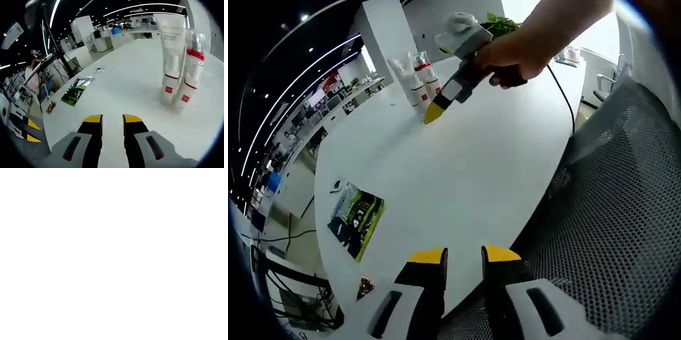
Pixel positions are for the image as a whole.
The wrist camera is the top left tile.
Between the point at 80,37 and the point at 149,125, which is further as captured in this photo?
the point at 80,37

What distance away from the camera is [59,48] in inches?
17.71

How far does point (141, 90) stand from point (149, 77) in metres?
0.067

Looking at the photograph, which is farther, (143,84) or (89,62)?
(89,62)

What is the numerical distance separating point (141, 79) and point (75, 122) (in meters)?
0.244

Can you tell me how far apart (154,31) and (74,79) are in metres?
2.667

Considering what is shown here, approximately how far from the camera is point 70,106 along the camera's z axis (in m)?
0.231

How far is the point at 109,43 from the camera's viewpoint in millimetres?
3556

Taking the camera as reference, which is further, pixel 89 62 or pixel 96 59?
pixel 96 59

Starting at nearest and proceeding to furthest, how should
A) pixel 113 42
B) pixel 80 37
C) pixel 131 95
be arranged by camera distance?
pixel 131 95, pixel 113 42, pixel 80 37

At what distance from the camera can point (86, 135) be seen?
0.058 m

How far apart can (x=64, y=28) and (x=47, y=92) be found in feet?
17.788

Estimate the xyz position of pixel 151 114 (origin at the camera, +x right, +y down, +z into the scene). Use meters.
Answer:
(0.087, 0.069, 0.143)

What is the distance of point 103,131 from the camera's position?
0.146m

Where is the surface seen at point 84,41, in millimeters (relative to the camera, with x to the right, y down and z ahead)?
(-1636, -2517, 3711)

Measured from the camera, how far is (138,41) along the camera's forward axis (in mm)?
681

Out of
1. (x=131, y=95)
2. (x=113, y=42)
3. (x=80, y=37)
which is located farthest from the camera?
(x=80, y=37)

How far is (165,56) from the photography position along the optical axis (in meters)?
0.106

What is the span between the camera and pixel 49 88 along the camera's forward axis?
107.5 cm

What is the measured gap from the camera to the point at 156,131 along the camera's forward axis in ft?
0.358

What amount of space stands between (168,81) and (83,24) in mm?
4992

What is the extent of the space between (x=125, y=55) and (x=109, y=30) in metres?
3.162

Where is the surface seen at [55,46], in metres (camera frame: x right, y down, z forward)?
(-0.446, -0.288, 0.414)
